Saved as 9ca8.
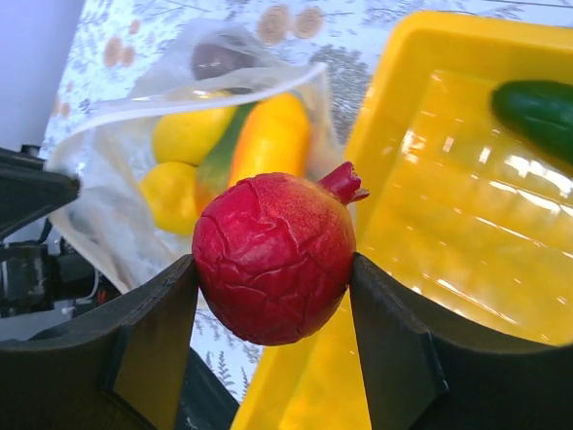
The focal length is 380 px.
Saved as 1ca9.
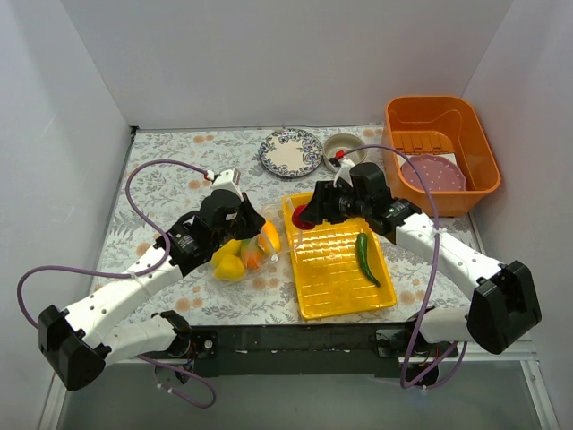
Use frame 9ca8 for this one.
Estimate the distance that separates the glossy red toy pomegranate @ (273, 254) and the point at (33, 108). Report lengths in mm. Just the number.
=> 694
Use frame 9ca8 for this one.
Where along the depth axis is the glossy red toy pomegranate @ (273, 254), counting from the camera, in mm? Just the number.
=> 123
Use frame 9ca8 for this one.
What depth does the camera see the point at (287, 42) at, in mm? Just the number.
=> 358
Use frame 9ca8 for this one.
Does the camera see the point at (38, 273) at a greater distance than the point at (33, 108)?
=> No
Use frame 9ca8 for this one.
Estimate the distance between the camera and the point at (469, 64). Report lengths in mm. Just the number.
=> 249
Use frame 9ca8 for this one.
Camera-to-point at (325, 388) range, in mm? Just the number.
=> 323
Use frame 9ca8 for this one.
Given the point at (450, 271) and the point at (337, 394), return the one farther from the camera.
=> point at (337, 394)
